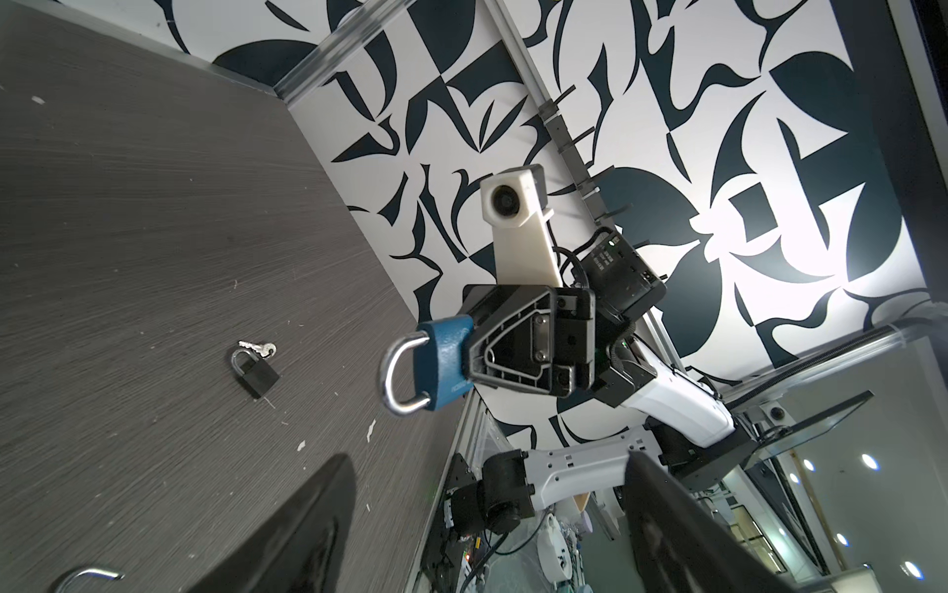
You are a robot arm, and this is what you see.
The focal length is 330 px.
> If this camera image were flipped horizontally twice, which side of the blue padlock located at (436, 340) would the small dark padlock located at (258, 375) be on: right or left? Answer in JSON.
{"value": "left"}
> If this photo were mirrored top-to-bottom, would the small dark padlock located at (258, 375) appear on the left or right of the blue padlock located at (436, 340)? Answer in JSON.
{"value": "left"}
